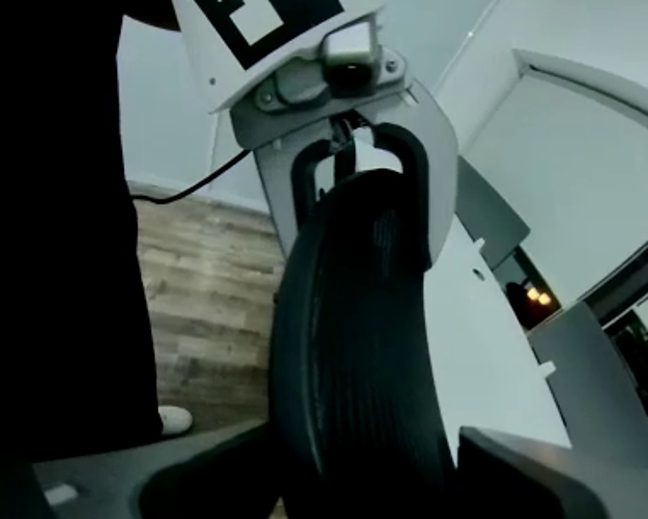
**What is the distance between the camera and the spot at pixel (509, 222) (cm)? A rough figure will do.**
95 centimeters, roughly.

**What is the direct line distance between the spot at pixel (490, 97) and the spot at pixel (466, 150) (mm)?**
It's about 401 millimeters.

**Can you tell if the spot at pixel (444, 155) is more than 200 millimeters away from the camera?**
no

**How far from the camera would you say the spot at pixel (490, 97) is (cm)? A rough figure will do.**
I'd estimate 137 centimeters.

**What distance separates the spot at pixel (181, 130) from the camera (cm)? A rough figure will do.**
The spot at pixel (181, 130) sits about 154 centimeters away.

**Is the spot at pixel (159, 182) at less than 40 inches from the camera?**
no

